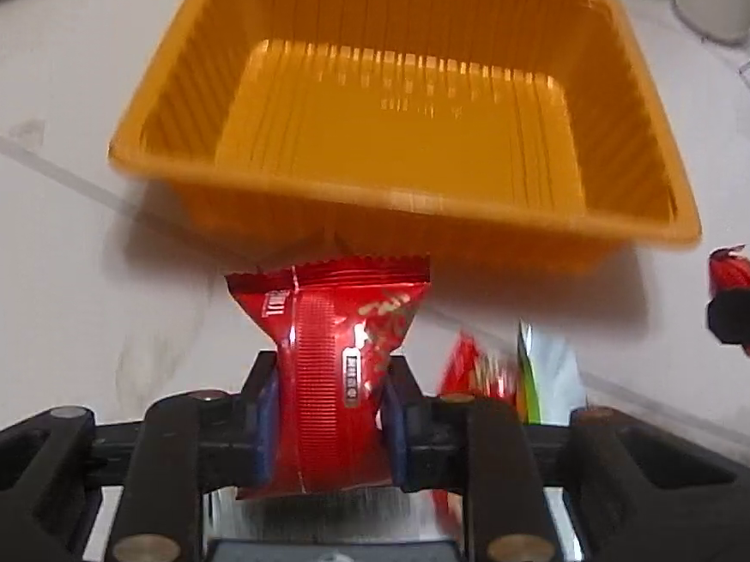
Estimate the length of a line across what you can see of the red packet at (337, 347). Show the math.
True size ≈ 5.4 cm
Opposite edges: (326, 261), (356, 487)
Apparent size = √((356 − 326)² + (487 − 261)²) = 228 px
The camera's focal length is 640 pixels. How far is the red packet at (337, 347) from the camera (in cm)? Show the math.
Depth = focal length × true size ÷ apparent size = 640 × 5.4 ÷ 228 = 15.2 cm
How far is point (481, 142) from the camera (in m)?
0.38
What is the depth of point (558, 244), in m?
0.30
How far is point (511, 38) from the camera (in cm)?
41.1
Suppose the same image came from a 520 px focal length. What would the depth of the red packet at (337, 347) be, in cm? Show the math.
Depth = focal length × true size ÷ apparent size = 520 × 5.4 ÷ 228 = 12.3 cm
